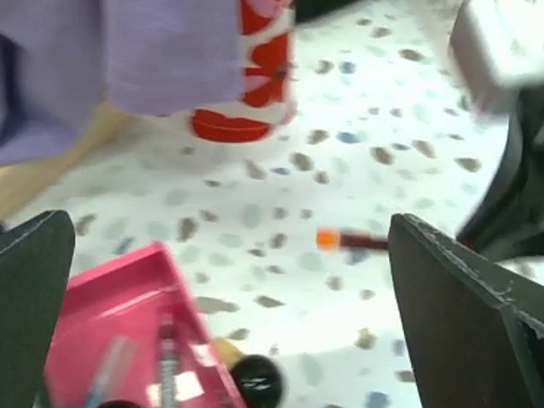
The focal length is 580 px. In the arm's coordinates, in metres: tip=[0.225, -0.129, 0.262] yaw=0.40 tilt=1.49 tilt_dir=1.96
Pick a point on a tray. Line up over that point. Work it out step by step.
Tray: at (120, 296)
Going straight down, the gripper lands at: (199, 386)
Offset right in the picture ≈ -0.044 m
Offset up in the picture ≈ 0.044 m
Picture right, in the arm's axes = (cos(yaw), sin(yaw)) = (cos(0.40), sin(0.40)) = (0.921, 0.389)
Picture up, in the arm's axes = (-sin(yaw), cos(yaw)) = (-0.389, 0.921)
Move = offset right · picture right + offset up · picture up = -0.044 · (0.921, 0.389) + 0.044 · (-0.389, 0.921) = (-0.058, 0.023) m
Target = tip + move = (0.225, -0.129) + (-0.058, 0.023) = (0.167, -0.106) m
Distance to move = √((-0.058)² + 0.023²) = 0.062 m
Lined up before the move (within 0.02 m)? 0.062 ≥ 0.02, so no
